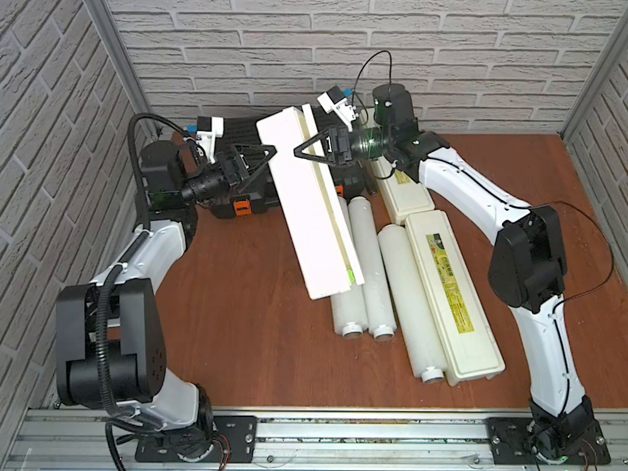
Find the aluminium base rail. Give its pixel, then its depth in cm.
(320, 444), 76.9 cm
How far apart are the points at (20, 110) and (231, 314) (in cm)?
53.6
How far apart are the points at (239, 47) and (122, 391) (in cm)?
82.5
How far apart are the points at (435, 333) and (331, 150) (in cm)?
40.3
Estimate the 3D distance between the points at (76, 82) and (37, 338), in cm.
50.8
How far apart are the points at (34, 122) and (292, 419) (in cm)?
70.9
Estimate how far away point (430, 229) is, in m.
0.937
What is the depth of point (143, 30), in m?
1.032
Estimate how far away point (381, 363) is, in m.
0.842
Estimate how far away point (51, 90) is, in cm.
82.8
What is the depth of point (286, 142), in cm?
78.1
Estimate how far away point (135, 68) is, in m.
1.106
